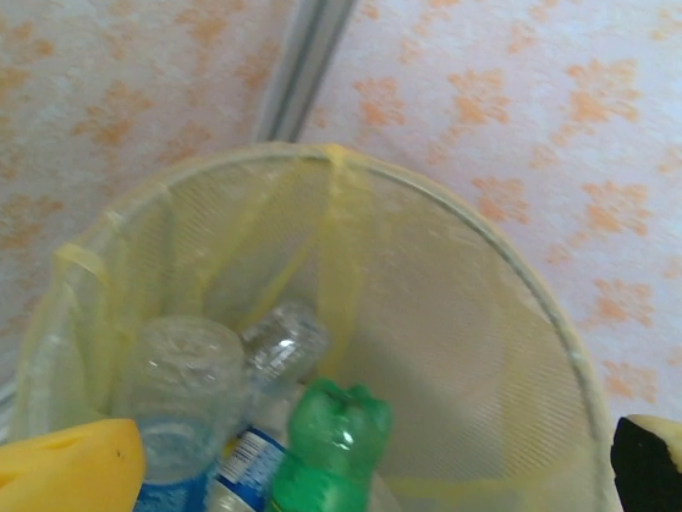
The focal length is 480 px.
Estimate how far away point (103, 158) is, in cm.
33.1
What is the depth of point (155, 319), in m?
0.263
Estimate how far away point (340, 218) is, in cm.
30.0
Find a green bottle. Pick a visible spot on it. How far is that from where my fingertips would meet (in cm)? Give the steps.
Where the fingertips would meet: at (374, 441), depth ≈ 9.4 cm
Green bottle: at (340, 428), depth ≈ 27.1 cm
Forward = object depth - fingertip depth = 27.1 - 9.4 = 17.7 cm
Right of the fingertips ≈ -1.7 cm
Down from the fingertips ≈ 5.8 cm
Straight-line distance = √(forward² + right² + down²) = √(17.7² + (-1.7)² + 5.8²) = 18.7 cm
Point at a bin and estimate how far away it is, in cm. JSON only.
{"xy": [440, 318], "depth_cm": 33.6}
